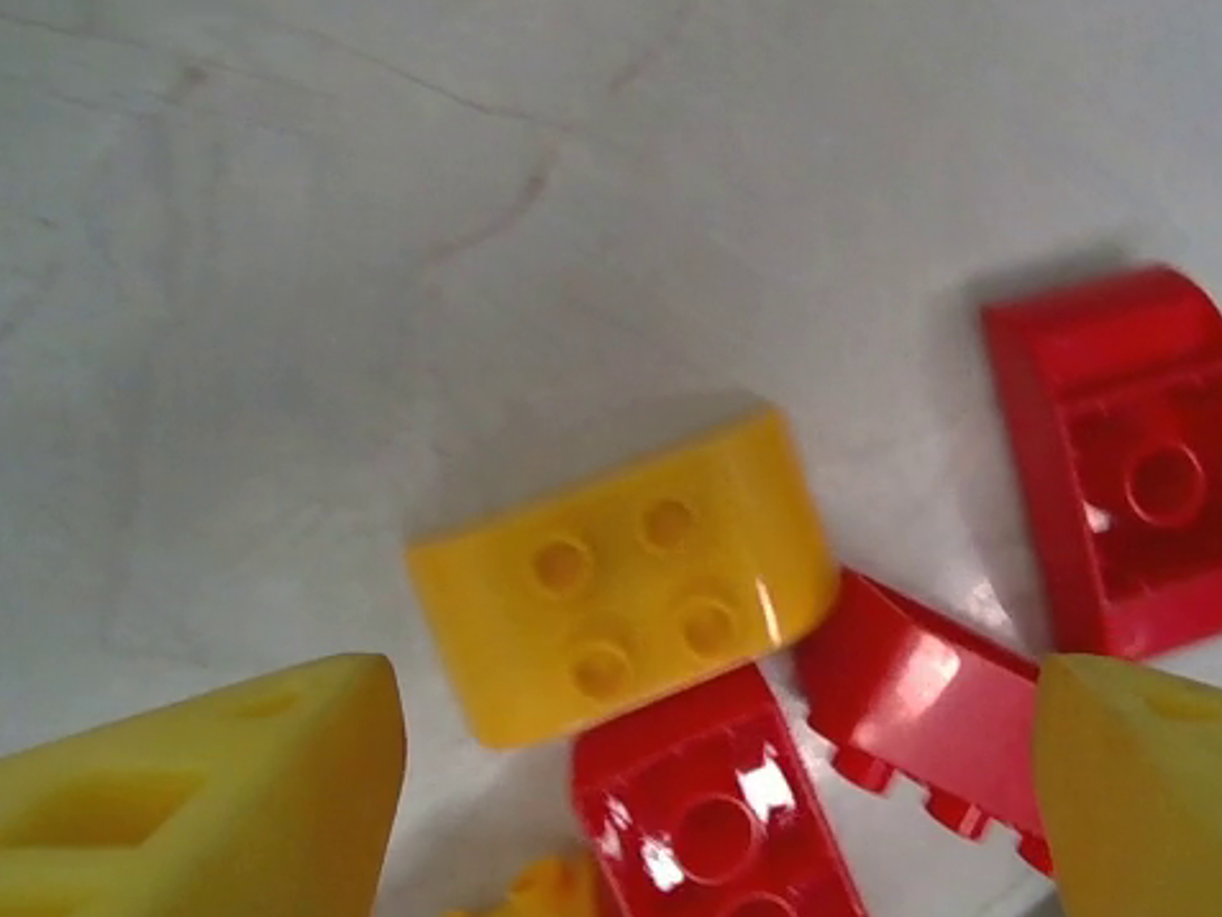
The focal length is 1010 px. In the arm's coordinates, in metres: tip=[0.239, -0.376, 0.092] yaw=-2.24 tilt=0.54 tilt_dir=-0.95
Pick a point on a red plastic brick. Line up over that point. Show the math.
Red plastic brick: at (692, 800)
Going straight down, the gripper lands at: (658, 600)
Gap right in the picture ~ 0.005 m
Gap up in the picture ~ -0.028 m
Picture right, in the arm's axes = (cos(yaw), sin(yaw)) = (cos(-2.24), sin(-2.24)) = (-0.620, -0.784)
Picture up, in the arm's axes = (-sin(yaw), cos(yaw)) = (0.784, -0.620)
Move = gap right * picture right + gap up * picture up = 0.005 * (-0.620, -0.784) + (-0.028) * (0.784, -0.620) = (-0.025, 0.013) m
Goal = tip + move = (0.239, -0.376) + (-0.025, 0.013) = (0.214, -0.363) m
Length of the move = sqrt((-0.025)**2 + 0.013**2) = 0.028 m
Already lined up (within 0.02 m)? 0.028 >= 0.02, so no
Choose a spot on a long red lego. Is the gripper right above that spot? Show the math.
Long red lego: at (1120, 377)
Going straight down, the gripper lands at: (658, 600)
Gap right in the picture ~ 0.071 m
Gap up in the picture ~ 0.031 m
Picture right, in the arm's axes = (cos(yaw), sin(yaw)) = (cos(-2.24), sin(-2.24)) = (-0.620, -0.784)
Picture up, in the arm's axes = (-sin(yaw), cos(yaw)) = (0.784, -0.620)
Move = gap right * picture right + gap up * picture up = 0.071 * (-0.620, -0.784) + 0.031 * (0.784, -0.620) = (-0.020, -0.075) m
Goal = tip + move = (0.239, -0.376) + (-0.020, -0.075) = (0.219, -0.451) m
Length of the move = sqrt((-0.020)**2 + (-0.075)**2) = 0.078 m
Lined up (within 0.02 m)? 0.078 >= 0.02, so no
